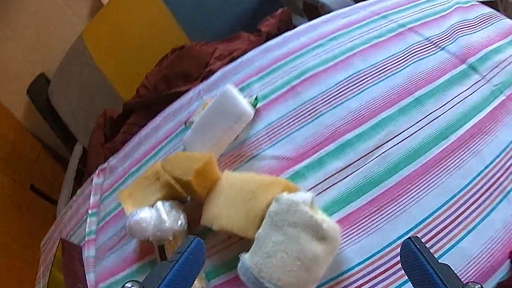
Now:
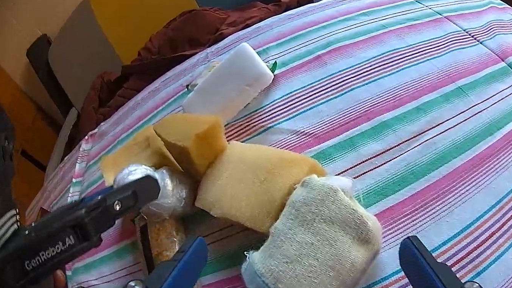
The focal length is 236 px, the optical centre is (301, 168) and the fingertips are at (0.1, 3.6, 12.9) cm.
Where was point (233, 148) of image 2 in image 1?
[225, 176]
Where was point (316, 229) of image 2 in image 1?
[284, 232]
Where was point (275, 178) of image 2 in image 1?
[257, 197]
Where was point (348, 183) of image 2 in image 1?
[309, 196]
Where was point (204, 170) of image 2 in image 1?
[204, 196]
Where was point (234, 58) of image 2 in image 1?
[221, 100]
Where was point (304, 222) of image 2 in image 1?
[276, 227]
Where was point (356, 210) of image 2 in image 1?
[313, 216]
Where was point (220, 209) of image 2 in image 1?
[218, 224]
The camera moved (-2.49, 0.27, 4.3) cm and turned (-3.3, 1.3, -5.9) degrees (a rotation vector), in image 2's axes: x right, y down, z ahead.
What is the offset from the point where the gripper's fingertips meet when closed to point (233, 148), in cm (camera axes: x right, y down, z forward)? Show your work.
Match in image 1: (225, 176)
Lens distortion: too large to triangulate
Estimated depth ≈ 16.2 cm
Right of the camera ≈ -4.9 cm
Down from the camera ≈ -1.4 cm
From the fingertips = (right, down, depth) − fingertips = (-4.9, -1.4, 16.2) − (0.1, 3.6, 12.9) = (-5.0, -5.0, 3.3) cm
Between the fingers? no
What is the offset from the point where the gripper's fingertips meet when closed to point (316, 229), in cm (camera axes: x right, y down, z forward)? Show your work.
Match in image 1: (284, 232)
Lens distortion: small
Without the rotation = (284, 232) rotated by (3.3, -1.3, 5.9) degrees = (273, 215)
Parallax in x = 273 − 316 = -43 px
Pixels from centre = 273 − 301 = -28 px
Depth = (focal length × move right − pixels from centre × move ahead) / parallax = (236 × (-2.49) − (-28) × 4.3) / (-43) = (-587.64 − (-120.4)) / (-43) = -467.24 / (-43) = 10.9 cm
Right of the camera = (x − centre x) × depth / focal length = (316 − 301) × 10.9 / 236 = 0.7 cm
Down from the camera = (y − centre y) × depth / focal length = (229 − 168) × 10.9 / 236 = 2.8 cm
From the fingertips = (right, down, depth) − fingertips = (0.7, 2.8, 10.9) − (0.1, 3.6, 12.9) = (0.6, -0.8, -2.0) cm
Between the fingers? maybe
